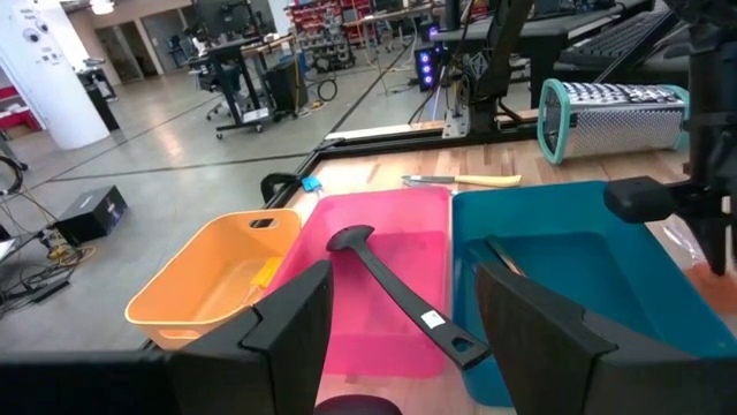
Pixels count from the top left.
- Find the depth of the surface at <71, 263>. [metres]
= 2.354
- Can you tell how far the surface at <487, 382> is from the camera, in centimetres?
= 29.3
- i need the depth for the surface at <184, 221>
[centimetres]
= 250.7
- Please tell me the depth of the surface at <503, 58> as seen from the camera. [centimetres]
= 64.3
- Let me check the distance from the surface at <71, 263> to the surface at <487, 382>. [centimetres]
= 288.4
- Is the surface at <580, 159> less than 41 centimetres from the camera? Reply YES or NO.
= NO.
